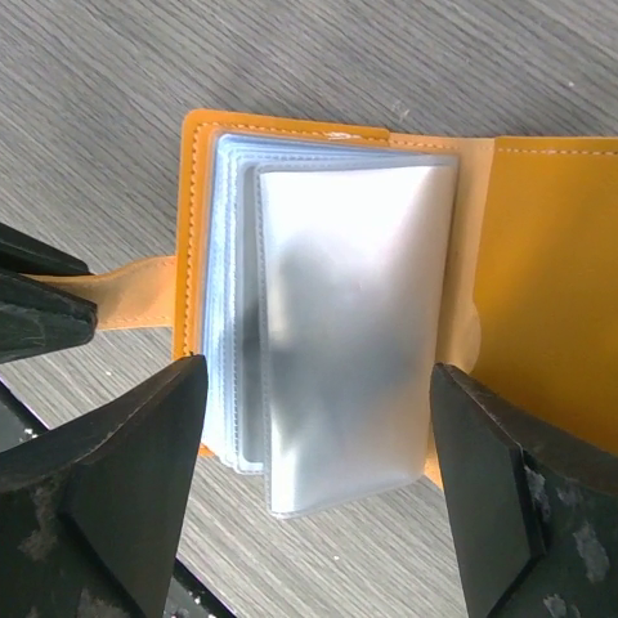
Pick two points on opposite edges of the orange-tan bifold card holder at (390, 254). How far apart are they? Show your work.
Actual size ≈ 10.5 cm
Edge pixels: (369, 493), (389, 133)
Size in the image = sqrt((389 - 369)^2 + (493 - 133)^2) = 361 px
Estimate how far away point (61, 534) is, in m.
0.071
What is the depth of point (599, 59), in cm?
14.4
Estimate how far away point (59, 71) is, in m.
0.206
